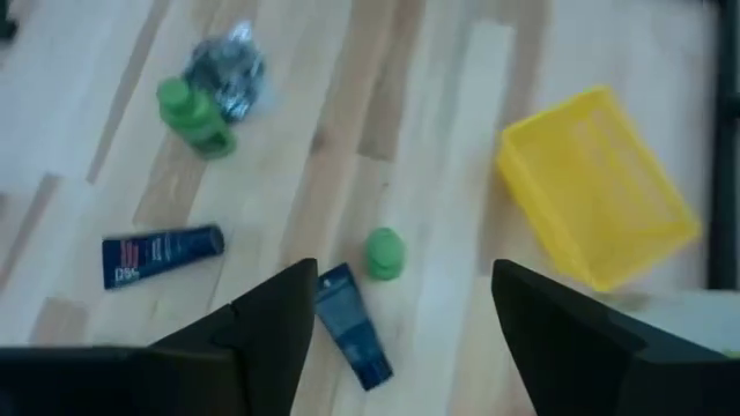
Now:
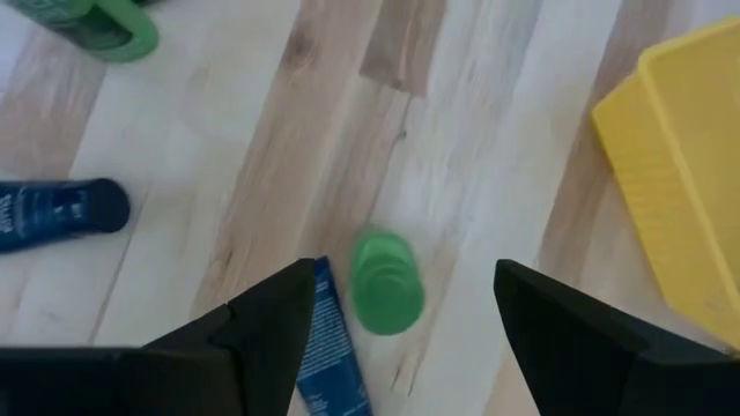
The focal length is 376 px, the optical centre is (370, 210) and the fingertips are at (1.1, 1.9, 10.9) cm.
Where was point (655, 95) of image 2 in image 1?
[513, 152]
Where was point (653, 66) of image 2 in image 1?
[513, 137]
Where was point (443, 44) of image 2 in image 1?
[404, 132]
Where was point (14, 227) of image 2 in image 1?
[164, 256]
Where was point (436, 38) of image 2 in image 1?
[398, 130]
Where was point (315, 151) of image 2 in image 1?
[334, 200]
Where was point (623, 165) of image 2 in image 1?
[519, 191]
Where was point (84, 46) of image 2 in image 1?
[204, 152]
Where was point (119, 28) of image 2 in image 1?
[221, 139]
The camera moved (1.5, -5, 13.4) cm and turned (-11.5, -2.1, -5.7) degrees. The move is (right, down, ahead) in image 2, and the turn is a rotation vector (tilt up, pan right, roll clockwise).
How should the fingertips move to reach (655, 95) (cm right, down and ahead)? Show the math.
Match in image 1: (513, 152)
Lens distortion: small
With the camera's turn undone = (513, 152) rotated by (11.5, 2.1, 5.7) degrees = (546, 86)
Parallax in x = 546 - 655 = -109 px
Pixels from centre = 546 - 370 = 176 px
Depth = (focal length * move right - pixels from centre * move ahead) / parallax = (376 * 1.5 - 176 * 13.4) / (-109) = (564 - 2358.4) / (-109) = -1794.4 / (-109) = 16.5 cm
Right of the camera ~ 12.7 cm
Down from the camera ~ -5.2 cm
Offset = (right, down, depth) - fingertips = (12.7, -5.2, 16.5) - (1.1, 1.9, 10.9) = (11.6, -7.1, 5.6) cm
Between the fingers? no
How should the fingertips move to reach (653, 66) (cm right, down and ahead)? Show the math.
Match in image 1: (513, 137)
Lens distortion: small
With the camera's turn undone = (513, 137) rotated by (11.5, 2.1, 5.7) degrees = (549, 70)
Parallax in x = 549 - 653 = -104 px
Pixels from centre = 549 - 370 = 179 px
Depth = (focal length * move right - pixels from centre * move ahead) / parallax = (376 * 1.5 - 179 * 13.4) / (-104) = (564 - 2398.6) / (-104) = -1834.6 / (-104) = 17.6 cm
Right of the camera ~ 13.5 cm
Down from the camera ~ -6.9 cm
Offset = (right, down, depth) - fingertips = (13.5, -6.9, 17.6) - (1.1, 1.9, 10.9) = (12.4, -8.8, 6.7) cm
Between the fingers? no
